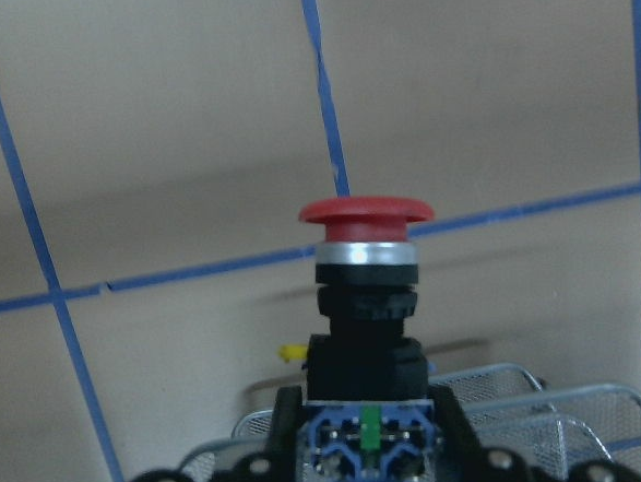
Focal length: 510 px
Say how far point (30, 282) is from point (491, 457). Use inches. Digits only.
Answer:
16.5
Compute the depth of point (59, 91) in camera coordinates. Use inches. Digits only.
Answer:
15.3
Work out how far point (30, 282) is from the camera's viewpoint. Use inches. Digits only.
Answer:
16.8
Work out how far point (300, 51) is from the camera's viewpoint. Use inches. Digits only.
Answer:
15.3
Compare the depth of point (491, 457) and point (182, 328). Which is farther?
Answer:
point (182, 328)
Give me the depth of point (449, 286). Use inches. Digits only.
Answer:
17.3
